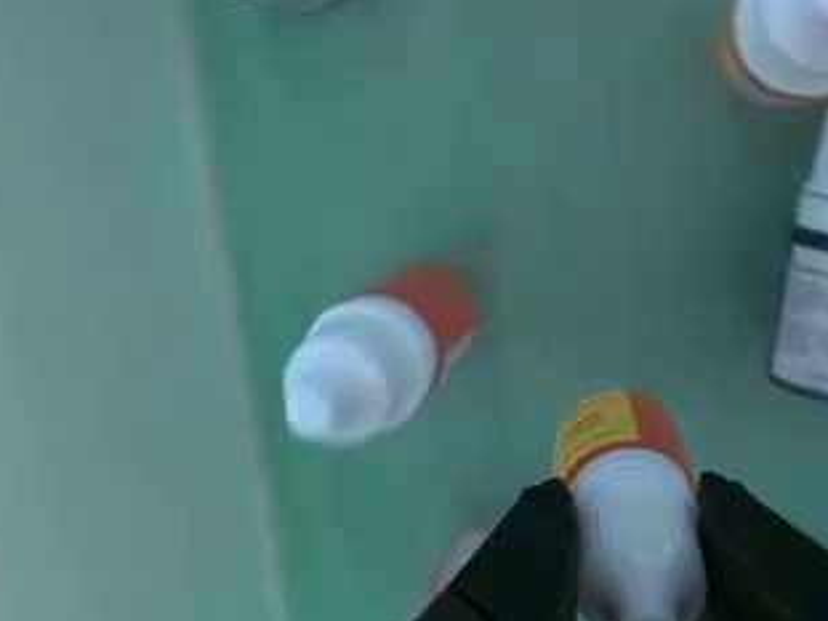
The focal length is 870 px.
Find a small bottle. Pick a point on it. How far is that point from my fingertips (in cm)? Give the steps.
Where the fingertips would meet: at (622, 507), depth ≈ 11.0 cm
Small bottle: at (384, 345), depth ≈ 11.3 cm
Forward = object depth - fingertip depth = 11.3 - 11.0 = 0.3 cm
Right of the fingertips ≈ -3.1 cm
Down from the fingertips ≈ -2.1 cm
Straight-line distance = sqrt(forward^2 + right^2 + down^2) = sqrt(0.3^2 + (-3.1)^2 + (-2.1)^2) = 3.8 cm
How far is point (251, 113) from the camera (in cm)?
14.6
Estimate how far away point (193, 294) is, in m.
0.16
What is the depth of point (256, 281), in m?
0.15
